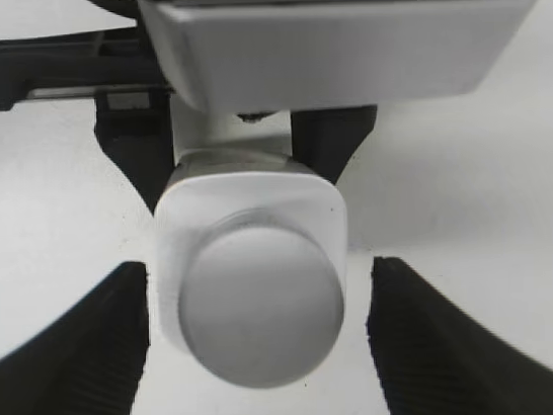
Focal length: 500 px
<question>Checking: how far is the surface at x=396, y=187 from my camera right now?</question>
<answer>23.9 cm</answer>
<question>Range to the surface at x=25, y=325?</question>
<answer>24.3 cm</answer>
<question>Which sits in front relative to the camera, the surface at x=191, y=18 or the surface at x=124, y=257?</question>
<answer>the surface at x=191, y=18</answer>
<question>Determine the distance from the surface at x=191, y=18 to the surface at x=396, y=187.</question>
<answer>18.1 cm</answer>
<question>What's the camera's distance to the surface at x=346, y=311?</question>
<answer>25.0 cm</answer>
<question>Please report the distance between the lens and the surface at x=213, y=412.</question>
<answer>25.8 cm</answer>
<question>Give me the depth of the surface at x=27, y=186.</question>
<answer>22.9 cm</answer>
<question>How distant is the surface at x=213, y=412 from the surface at x=25, y=325?</question>
<answer>10.2 cm</answer>
